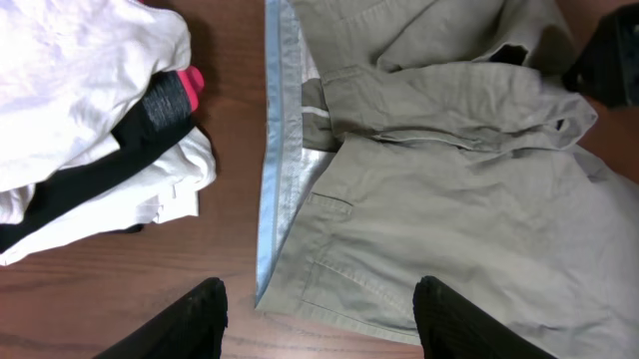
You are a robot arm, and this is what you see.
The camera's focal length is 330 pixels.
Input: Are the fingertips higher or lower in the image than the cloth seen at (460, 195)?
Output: Lower
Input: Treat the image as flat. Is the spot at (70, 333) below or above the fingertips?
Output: Below
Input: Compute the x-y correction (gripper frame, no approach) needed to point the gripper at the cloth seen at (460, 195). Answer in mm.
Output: 164 millimetres right, 115 millimetres down
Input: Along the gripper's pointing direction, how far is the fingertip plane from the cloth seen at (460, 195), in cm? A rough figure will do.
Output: Roughly 27 centimetres
